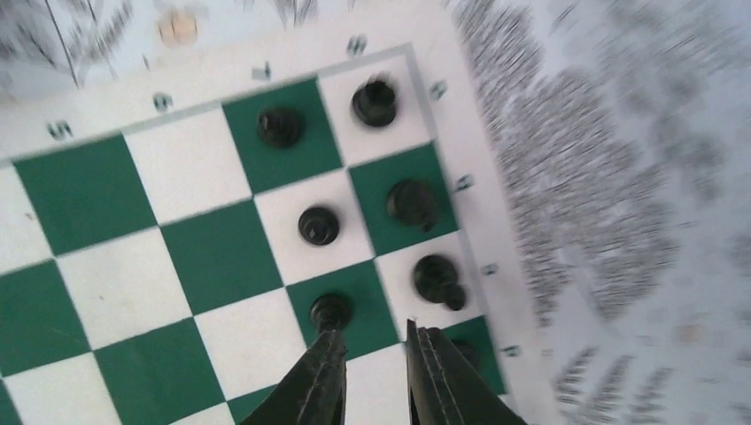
The black pawn seen at (316, 223) is approximately 14 millimetres in width.
Going straight from the board seen at (165, 278) to the black pawn seen at (316, 223) covers 64 millimetres.
